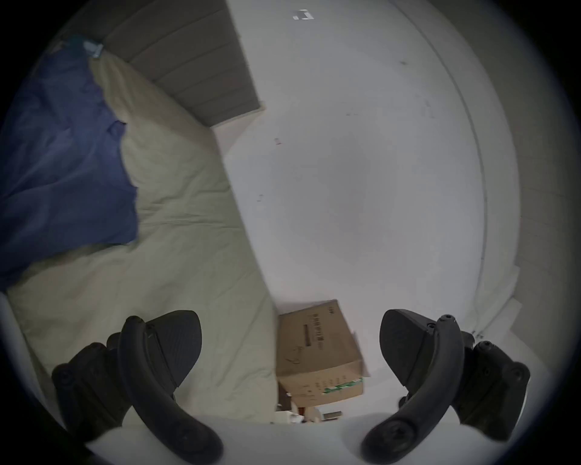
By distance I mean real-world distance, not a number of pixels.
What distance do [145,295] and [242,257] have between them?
59.0 cm

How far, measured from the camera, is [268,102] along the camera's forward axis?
0.958 metres

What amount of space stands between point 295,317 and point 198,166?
46.62 inches

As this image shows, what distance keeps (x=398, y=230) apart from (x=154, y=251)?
138.7cm

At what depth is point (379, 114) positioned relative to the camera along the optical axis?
95.4 cm

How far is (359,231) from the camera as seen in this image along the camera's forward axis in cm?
113.9

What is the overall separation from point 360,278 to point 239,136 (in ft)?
4.408

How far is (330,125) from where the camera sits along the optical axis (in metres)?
0.990

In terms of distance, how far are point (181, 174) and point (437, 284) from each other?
6.701ft

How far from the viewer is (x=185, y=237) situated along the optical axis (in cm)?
41.8

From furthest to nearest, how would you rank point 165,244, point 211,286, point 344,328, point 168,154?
1. point 344,328
2. point 211,286
3. point 168,154
4. point 165,244

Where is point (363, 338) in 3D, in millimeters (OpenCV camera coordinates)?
(678, 981, 1331)

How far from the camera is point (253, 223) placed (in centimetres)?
114.3

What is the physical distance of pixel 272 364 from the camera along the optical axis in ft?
2.520

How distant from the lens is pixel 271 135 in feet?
3.330

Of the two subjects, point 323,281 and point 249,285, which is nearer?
point 249,285

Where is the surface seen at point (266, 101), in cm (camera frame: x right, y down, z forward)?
(-17.1, -91.0, 95.7)

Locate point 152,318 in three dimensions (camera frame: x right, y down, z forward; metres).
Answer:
(-0.268, 0.165, 0.234)

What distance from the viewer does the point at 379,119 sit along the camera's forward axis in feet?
3.158

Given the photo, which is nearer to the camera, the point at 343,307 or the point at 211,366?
the point at 211,366

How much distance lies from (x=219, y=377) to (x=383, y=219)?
1.263 metres

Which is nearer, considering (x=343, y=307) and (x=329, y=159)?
(x=329, y=159)

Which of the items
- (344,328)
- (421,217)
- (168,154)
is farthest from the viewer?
(421,217)
